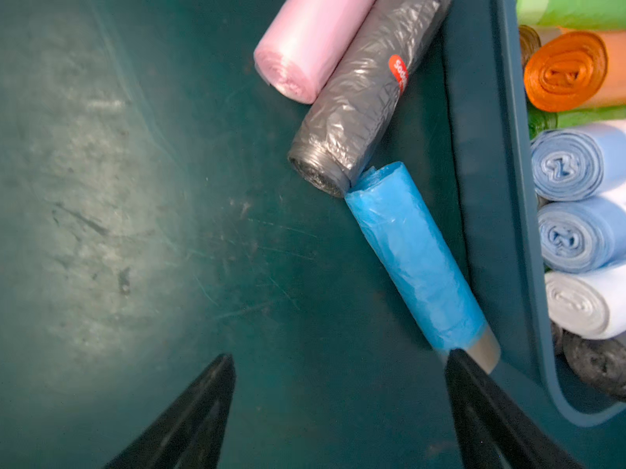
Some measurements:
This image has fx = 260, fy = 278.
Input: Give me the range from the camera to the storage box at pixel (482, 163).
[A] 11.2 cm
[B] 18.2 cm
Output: [B] 18.2 cm
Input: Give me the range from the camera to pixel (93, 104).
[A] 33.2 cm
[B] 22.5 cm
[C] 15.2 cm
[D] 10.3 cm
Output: [C] 15.2 cm
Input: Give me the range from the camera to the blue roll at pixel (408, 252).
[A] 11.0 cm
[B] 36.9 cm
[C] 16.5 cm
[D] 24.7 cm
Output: [C] 16.5 cm
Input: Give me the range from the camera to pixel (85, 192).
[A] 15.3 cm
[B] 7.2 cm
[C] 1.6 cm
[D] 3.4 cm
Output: [A] 15.3 cm
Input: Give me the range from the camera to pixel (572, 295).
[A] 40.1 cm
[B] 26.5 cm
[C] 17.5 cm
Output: [C] 17.5 cm
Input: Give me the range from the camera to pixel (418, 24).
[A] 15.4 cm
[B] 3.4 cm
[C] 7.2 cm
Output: [A] 15.4 cm
